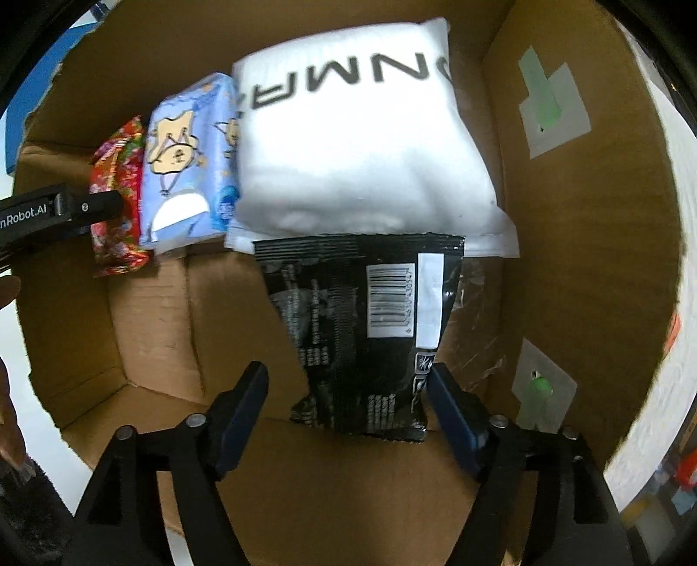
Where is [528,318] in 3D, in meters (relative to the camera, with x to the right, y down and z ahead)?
(0.083, 0.010, 0.101)

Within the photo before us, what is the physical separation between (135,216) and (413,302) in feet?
0.595

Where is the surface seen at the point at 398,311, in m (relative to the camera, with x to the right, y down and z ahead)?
(0.021, 0.006, 0.105)

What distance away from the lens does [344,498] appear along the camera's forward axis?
10.9 cm

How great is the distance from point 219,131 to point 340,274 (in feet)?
0.303

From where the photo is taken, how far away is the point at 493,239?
9.2 cm

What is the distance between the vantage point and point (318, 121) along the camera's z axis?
71 millimetres

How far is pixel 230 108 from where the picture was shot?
0.101m

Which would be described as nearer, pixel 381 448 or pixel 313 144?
pixel 313 144

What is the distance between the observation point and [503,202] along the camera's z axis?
0.376ft

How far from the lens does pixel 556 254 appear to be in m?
0.078

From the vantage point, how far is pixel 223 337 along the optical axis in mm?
165

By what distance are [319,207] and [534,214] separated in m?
0.090

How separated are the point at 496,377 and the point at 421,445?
0.060m

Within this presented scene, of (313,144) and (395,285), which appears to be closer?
(313,144)

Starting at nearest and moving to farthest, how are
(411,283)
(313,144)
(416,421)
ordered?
(313,144), (411,283), (416,421)

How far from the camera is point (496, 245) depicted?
0.305 ft

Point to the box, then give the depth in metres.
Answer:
(566, 261), 0.072 metres

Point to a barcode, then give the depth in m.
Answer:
[390,300], 0.104 m
